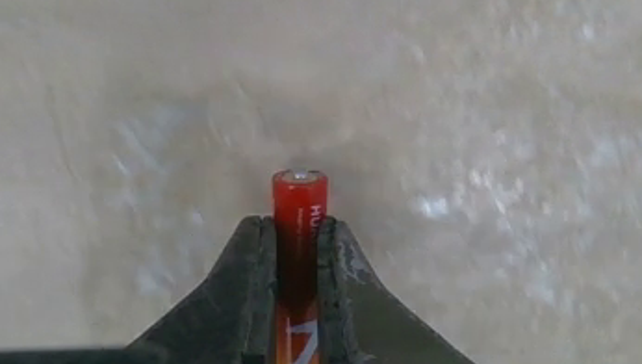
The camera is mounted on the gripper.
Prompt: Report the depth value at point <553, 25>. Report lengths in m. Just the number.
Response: 0.154

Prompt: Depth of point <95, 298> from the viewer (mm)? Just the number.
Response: 168

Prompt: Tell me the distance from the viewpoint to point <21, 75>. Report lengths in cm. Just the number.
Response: 15.1

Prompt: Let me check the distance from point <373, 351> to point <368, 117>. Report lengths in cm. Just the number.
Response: 7.9

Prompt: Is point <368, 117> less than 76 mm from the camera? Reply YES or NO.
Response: NO

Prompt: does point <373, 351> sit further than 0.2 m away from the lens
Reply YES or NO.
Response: NO

